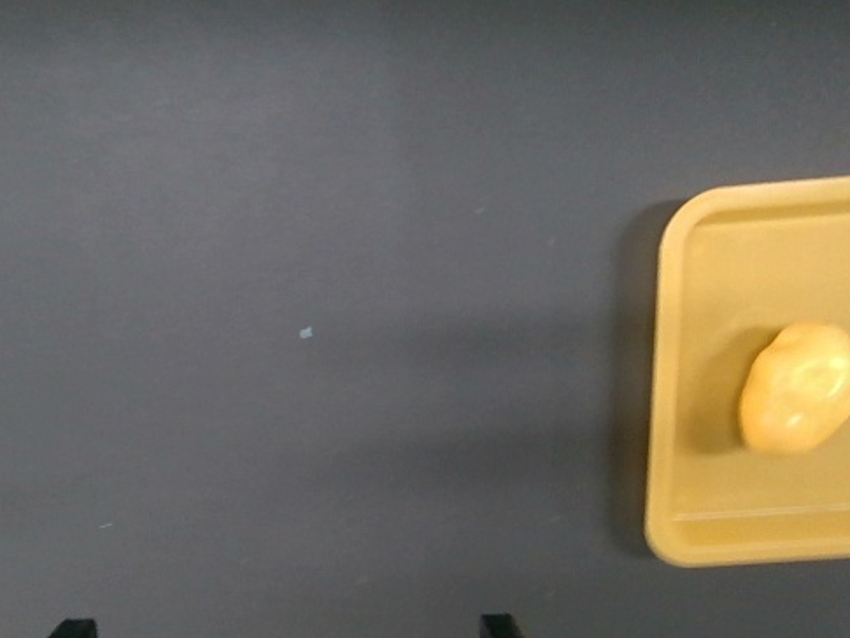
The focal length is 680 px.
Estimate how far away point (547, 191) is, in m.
0.446
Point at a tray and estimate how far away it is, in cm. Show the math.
Position in the image: (680, 382)
Endpoints: (767, 184), (767, 560)
Size in pixels = 560 − 184 = 376 px
True size ≈ 26.4 cm
Depth = focal length × true size ÷ size in pixels = 680 × 26.4 ÷ 376 = 47.7 cm
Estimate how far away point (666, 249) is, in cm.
42.5
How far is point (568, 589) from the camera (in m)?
0.530
